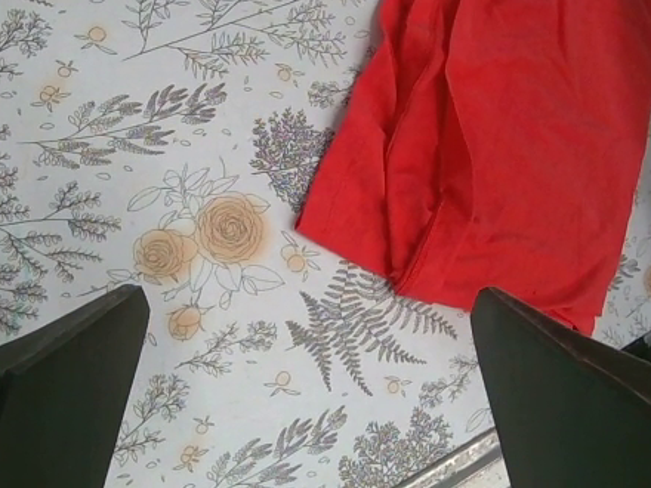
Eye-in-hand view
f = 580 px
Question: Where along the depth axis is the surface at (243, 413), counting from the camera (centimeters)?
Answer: 32.2 cm

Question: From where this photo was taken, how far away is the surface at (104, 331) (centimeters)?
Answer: 12.2 cm

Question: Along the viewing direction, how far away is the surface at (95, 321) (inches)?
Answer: 4.6 in

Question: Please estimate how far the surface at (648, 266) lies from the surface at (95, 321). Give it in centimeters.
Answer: 46.8 cm

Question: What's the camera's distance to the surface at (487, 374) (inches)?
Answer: 5.5 in

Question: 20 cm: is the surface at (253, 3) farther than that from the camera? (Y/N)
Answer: Y

